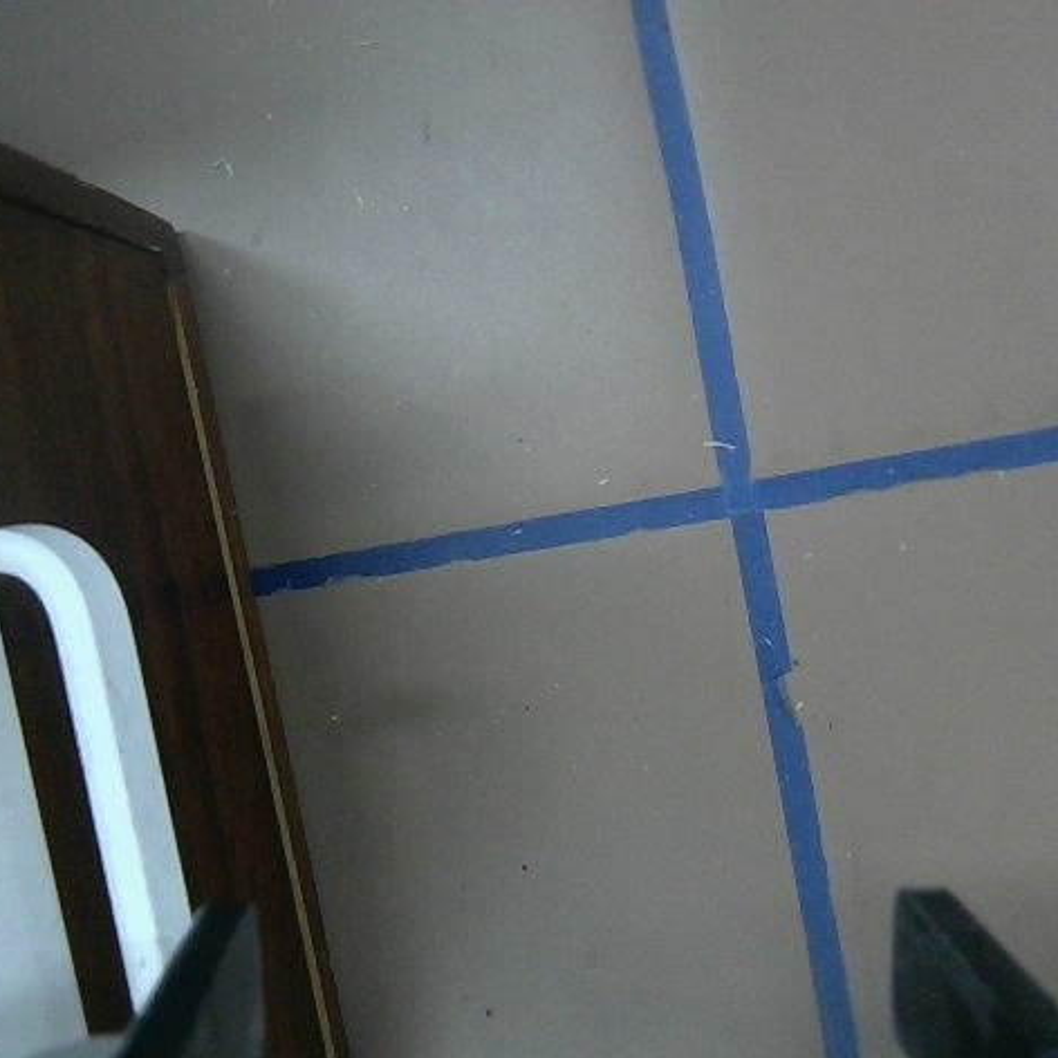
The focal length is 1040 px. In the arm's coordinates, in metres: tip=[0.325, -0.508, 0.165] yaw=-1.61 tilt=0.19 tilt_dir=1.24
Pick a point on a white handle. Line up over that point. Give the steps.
White handle: pixel (10, 738)
Where the gripper would land: (629, 705)
Offset right in the picture ≈ -0.107 m
Offset up in the picture ≈ 0.022 m (measured parallel to the ground, though from here the point appears below the landing spot)
Picture right, in the arm's axes = (cos(yaw), sin(yaw)) = (cos(-1.61), sin(-1.61)) = (-0.039, -0.999)
Picture up, in the arm's axes = (-sin(yaw), cos(yaw)) = (0.999, -0.039)
Move = offset right × picture right + offset up × picture up = -0.107 × (-0.039, -0.999) + 0.022 × (0.999, -0.039) = (0.026, 0.106) m
Target = tip + move = (0.325, -0.508) + (0.026, 0.106) = (0.351, -0.402) m
Length of the move = √(0.026² + 0.106²) = 0.109 m
Lined up already (within 0.02 m)? 0.109 ≥ 0.02, so no
